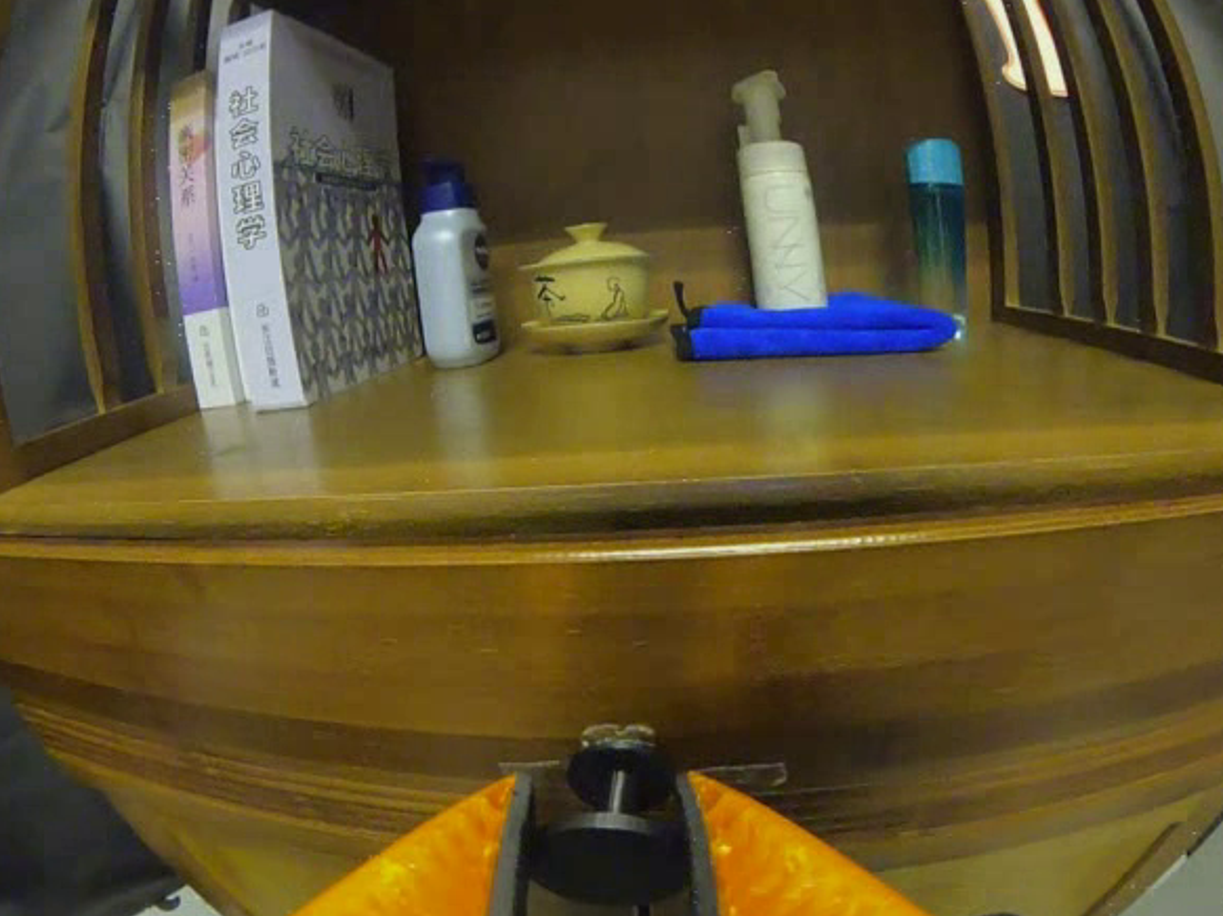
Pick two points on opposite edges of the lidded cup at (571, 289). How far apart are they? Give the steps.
True size ~ 6.7 cm
Edges: (528, 294), (649, 281)
Size in the image = sqrt((649 - 528)**2 + (294 - 281)**2) = 122 px
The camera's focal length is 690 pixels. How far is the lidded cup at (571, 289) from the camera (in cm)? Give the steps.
Distance from the camera = focal length * true size / size in the image = 690 * 6.7 / 122 = 37.9 cm
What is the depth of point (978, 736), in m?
0.16
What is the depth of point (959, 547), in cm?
14.4
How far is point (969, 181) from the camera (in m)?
0.40
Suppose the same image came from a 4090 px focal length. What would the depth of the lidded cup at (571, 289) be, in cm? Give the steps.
Distance from the camera = focal length * true size / size in the image = 4090 * 6.7 / 122 = 224.6 cm
